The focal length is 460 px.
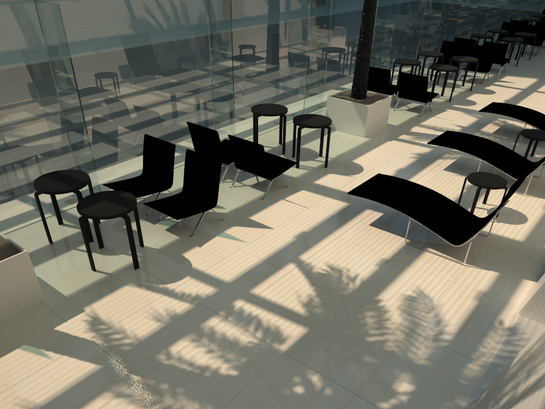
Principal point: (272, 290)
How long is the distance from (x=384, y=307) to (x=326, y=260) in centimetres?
110

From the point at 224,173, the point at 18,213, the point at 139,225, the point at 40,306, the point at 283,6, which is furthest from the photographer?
the point at 283,6

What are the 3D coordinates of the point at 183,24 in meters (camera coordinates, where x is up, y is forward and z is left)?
(4.15, 7.22, 1.38)

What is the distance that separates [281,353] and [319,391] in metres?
0.58

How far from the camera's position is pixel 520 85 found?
44.1 feet

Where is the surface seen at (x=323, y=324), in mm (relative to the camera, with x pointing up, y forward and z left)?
(-362, 4984, -552)

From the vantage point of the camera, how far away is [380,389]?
4286 mm

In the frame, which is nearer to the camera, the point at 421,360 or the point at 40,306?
the point at 421,360

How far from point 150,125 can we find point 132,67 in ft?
2.99

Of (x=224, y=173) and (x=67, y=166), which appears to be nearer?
(x=67, y=166)

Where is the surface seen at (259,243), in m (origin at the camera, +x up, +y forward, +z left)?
(0.65, 6.28, 0.18)

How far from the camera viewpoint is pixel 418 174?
8.22 m

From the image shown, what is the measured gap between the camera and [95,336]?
15.7 ft

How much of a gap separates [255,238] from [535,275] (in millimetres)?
3605

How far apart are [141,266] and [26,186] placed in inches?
82.7

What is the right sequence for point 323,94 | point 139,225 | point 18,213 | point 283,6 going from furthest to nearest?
point 323,94, point 283,6, point 18,213, point 139,225

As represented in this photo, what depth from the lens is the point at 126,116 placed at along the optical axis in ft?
23.2

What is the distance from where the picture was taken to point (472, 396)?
4237 mm

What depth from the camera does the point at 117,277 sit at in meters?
5.60

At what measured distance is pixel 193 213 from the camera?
627 centimetres

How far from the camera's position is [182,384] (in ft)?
14.1

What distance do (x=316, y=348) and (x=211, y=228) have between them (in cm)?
272

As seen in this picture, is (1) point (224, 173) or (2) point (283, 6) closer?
(1) point (224, 173)
